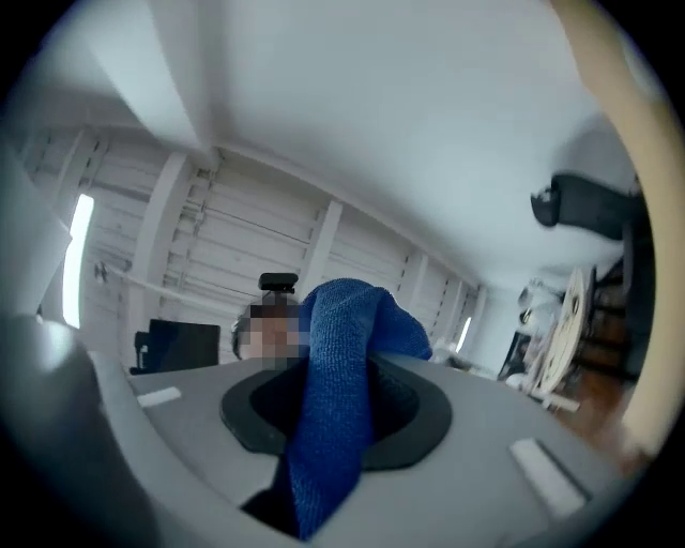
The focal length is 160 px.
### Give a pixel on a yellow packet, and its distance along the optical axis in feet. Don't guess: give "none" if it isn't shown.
none

